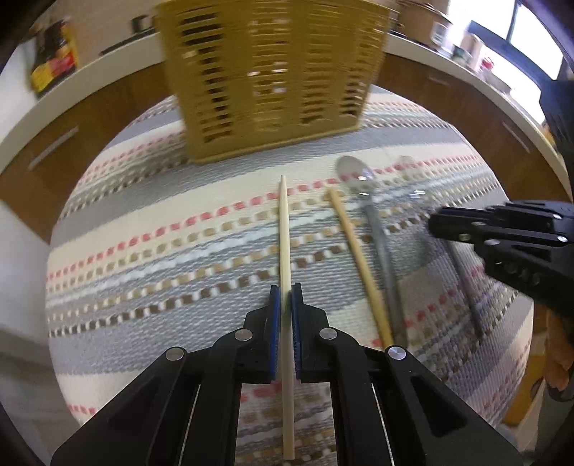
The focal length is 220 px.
Of the point at x=224, y=291 and the point at x=318, y=200, the more distant from the viewpoint is the point at x=318, y=200.
distance from the slotted yellow plastic basket at x=273, y=79 to the point at x=145, y=261 is roughly 163 mm
The slotted yellow plastic basket at x=273, y=79 sits 132 mm from the camera.
How much farther the point at x=429, y=268 is than the point at x=164, y=386 from the camera: 100 mm.
The point at x=308, y=222 is at a depth of 158 mm.
In camera coordinates, the point at x=145, y=261 has a depth of 137 mm.
The range from the camera to the point at x=147, y=291 is 127 mm.
